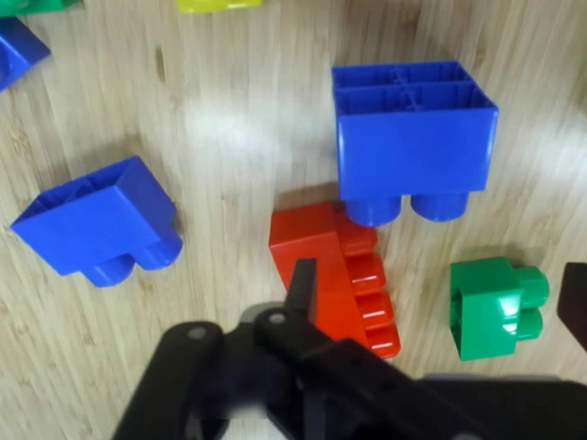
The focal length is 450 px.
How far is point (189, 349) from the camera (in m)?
0.10
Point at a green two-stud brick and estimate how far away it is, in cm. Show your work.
Location: (485, 312)
Endpoints: (449, 313), (546, 301)
Apparent span = √((546 - 449)² + (313 - 301)²) = 98 px
Real span ≈ 6.4 cm
Depth = focal length × real span / apparent span = 450 × 6.4 / 98 = 29.4 cm
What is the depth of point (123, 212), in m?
0.23
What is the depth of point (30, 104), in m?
0.22
